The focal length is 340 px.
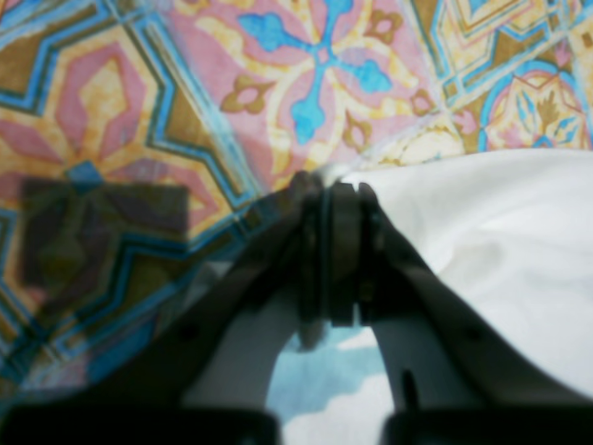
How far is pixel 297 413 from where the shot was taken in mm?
128

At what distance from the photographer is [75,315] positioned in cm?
11.3

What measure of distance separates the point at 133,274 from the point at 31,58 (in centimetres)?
6.9

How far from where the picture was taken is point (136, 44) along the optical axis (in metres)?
0.113

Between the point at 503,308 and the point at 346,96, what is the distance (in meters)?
0.120

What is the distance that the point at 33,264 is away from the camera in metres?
0.110

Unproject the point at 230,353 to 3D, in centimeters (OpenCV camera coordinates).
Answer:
(-1.2, 2.6, 6.7)

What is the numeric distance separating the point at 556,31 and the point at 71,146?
0.722 feet

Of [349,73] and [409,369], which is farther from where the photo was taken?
[349,73]

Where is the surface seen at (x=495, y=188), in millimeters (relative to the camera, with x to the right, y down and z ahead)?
(89, -15, 140)

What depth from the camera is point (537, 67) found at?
15.5 centimetres

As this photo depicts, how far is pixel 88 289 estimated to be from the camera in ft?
0.373

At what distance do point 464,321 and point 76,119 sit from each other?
0.121 metres

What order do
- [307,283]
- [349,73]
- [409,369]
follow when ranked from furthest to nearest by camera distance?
[349,73] → [307,283] → [409,369]

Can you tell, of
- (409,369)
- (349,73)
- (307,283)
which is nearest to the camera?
(409,369)

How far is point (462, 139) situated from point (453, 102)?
1.7 cm

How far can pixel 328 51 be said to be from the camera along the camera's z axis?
128 mm

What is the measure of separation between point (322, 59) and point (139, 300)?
10.7 cm

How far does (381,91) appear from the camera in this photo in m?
0.134

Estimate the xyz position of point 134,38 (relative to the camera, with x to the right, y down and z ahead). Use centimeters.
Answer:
(-5.0, -5.8, 11.3)

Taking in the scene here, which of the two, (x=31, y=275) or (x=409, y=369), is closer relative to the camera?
(x=409, y=369)

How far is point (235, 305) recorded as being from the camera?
72 millimetres
